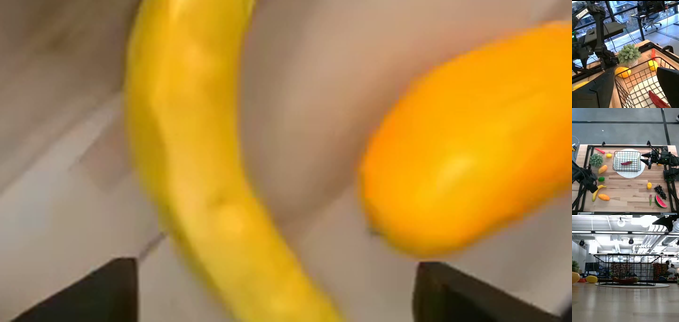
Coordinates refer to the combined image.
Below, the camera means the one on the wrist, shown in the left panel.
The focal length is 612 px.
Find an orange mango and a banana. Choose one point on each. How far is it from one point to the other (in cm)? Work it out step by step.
Orange mango: pixel (493, 133), depth ≈ 20.0 cm
Banana: pixel (221, 162), depth ≈ 19.9 cm
Gap across the image ≈ 9.0 cm
Depth gap = 20.0 - 19.9 = 0.1 cm
Straight-line distance = √(gap across the image² + depth gap²) = √(9.0² + 0.1²) = 9.0 cm
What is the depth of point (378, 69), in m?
0.242
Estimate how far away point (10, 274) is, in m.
0.229
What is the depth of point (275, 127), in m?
0.239
